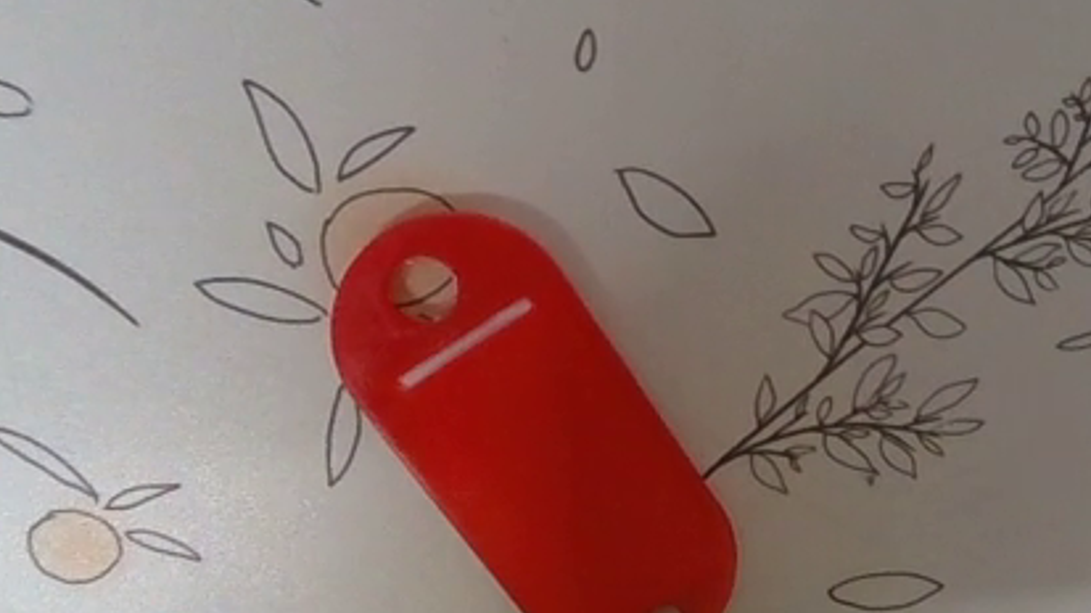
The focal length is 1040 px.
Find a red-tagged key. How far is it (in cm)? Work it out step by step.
Pixel: (532, 447)
Edges: (451, 527), (635, 380)
Size in pixels = √((635 - 451)² + (527 - 380)²) = 236 px
Physical size ≈ 2.2 cm
Depth = focal length × physical size / size in pixels = 1040 × 2.2 / 236 = 9.7 cm
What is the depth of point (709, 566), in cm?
10.0
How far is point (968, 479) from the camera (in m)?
0.101
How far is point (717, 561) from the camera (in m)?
0.100
